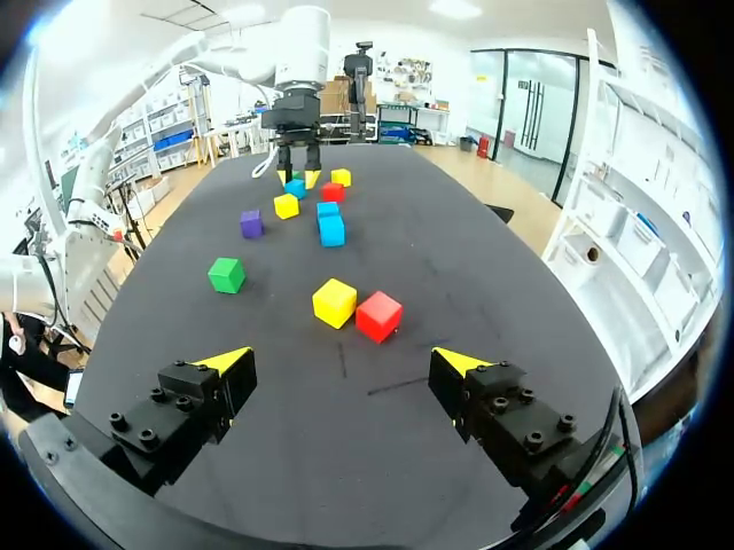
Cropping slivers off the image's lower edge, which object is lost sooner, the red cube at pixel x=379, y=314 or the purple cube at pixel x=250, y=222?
the red cube

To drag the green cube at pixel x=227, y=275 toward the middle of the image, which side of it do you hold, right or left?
right

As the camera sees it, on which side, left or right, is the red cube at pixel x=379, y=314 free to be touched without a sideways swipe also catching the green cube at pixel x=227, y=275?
right

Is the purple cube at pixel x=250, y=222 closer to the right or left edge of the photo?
left

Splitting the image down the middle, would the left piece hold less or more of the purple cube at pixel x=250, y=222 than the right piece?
more

